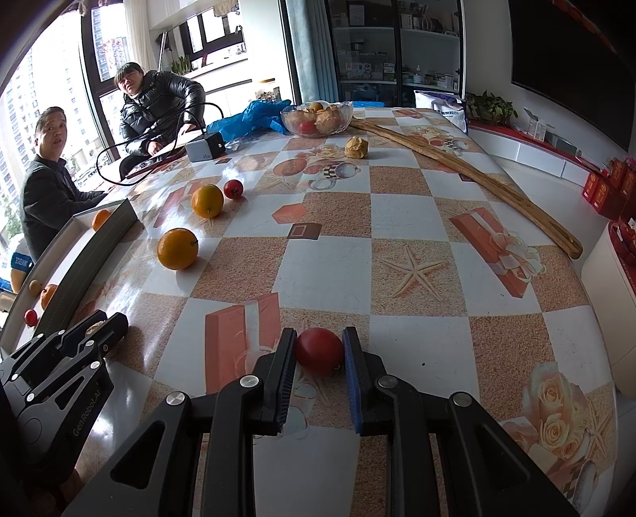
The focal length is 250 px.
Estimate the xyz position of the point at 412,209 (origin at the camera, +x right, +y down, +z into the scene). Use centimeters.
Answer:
(8.1, -5.5, 20.2)

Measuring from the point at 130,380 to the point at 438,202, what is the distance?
0.292m

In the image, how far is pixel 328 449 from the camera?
3.61 inches

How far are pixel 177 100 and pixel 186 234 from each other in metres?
1.488

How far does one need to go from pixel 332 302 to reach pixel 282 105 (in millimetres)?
456

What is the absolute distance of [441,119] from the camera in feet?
1.319

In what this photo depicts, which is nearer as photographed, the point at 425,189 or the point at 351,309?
the point at 351,309

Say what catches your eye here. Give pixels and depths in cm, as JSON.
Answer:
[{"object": "blue plastic bag", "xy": [254, 115], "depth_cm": 39.3}, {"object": "small red fruit", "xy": [233, 189], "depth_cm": 23.4}, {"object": "charger", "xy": [205, 147], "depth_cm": 34.4}, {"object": "long wooden stick", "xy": [477, 175], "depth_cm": 21.9}]

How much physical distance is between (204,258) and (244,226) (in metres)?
0.046

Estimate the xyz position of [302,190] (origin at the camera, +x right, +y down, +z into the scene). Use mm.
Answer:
(-19, -82, 239)

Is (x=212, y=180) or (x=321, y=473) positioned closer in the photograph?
(x=321, y=473)

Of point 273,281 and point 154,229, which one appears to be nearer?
point 273,281

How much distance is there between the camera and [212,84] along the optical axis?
1269 millimetres

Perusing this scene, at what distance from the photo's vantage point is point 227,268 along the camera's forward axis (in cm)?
17.6

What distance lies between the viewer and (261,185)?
0.259 metres

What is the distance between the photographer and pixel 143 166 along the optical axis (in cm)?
43.4

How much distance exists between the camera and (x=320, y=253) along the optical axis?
17.6 centimetres

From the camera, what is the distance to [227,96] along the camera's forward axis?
4.382 ft
